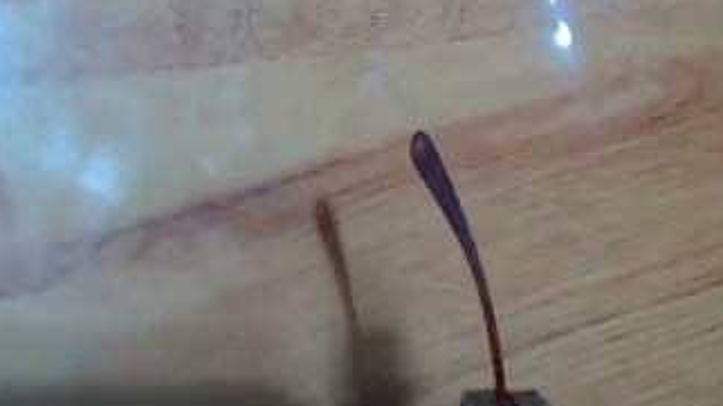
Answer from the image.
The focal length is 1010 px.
Find the distance between the spot at column 616, row 205 and the camera.
34.5cm
What distance is the spot at column 52, row 306 from the camera at?
27.1cm
what depth is the spot at column 122, row 373 at
27.8cm
